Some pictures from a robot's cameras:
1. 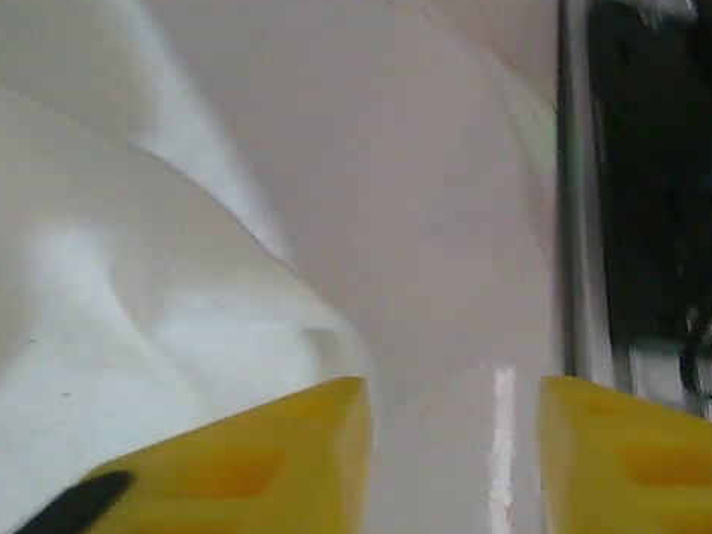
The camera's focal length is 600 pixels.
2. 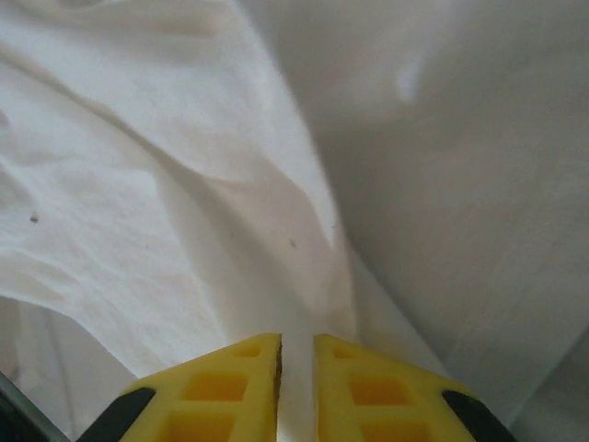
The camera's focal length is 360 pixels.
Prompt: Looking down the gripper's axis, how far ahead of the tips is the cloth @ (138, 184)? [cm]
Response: About 7 cm.

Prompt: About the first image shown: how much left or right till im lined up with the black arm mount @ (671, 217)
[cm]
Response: Roughly 10 cm to the right.

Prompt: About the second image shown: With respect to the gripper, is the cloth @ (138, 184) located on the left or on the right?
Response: left

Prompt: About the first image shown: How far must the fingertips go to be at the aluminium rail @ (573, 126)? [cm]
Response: 20 cm in a straight line.

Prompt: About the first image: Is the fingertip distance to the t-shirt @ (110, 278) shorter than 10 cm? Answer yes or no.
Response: No

